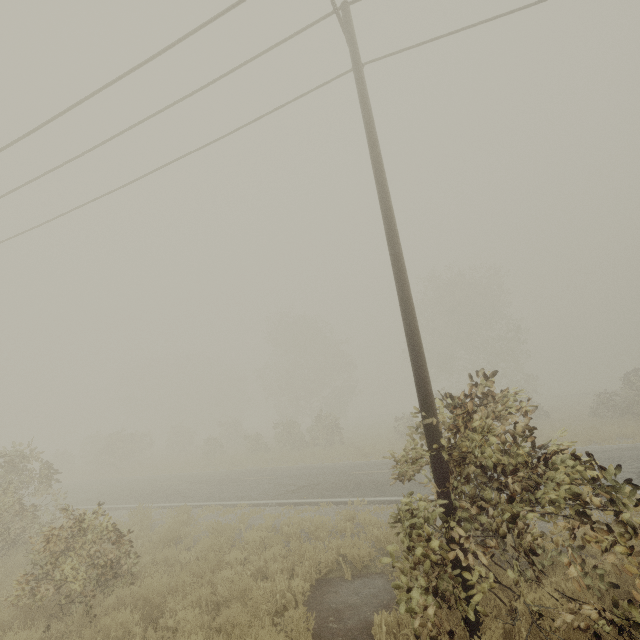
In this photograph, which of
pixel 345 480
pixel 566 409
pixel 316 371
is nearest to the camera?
pixel 345 480

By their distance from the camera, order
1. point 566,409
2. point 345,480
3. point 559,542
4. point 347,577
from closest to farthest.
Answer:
point 559,542
point 347,577
point 345,480
point 566,409

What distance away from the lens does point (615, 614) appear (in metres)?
4.07

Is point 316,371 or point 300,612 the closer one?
point 300,612

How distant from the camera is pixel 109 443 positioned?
29.2 metres

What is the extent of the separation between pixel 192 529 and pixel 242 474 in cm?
780

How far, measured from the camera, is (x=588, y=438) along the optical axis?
53.6ft

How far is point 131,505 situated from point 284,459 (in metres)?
10.3

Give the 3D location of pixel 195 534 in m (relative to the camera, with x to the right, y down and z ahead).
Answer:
(-3.97, 6.84, 10.20)

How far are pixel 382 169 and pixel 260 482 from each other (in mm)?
14765

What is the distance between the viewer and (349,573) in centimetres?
689

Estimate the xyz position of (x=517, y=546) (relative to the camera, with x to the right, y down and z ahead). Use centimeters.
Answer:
(284, 326, 460)

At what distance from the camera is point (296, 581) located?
6.28 meters

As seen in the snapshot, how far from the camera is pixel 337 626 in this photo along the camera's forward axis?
5500 mm

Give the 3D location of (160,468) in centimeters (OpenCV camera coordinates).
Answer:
(-1332, 1240, 2672)

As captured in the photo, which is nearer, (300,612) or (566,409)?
(300,612)

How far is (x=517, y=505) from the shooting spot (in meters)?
4.22

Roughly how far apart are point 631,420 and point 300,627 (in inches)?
1005

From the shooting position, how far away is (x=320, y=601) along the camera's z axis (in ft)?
20.6

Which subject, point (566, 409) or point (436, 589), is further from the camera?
point (566, 409)

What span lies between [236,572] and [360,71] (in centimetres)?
1082

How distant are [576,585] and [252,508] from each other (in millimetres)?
10607
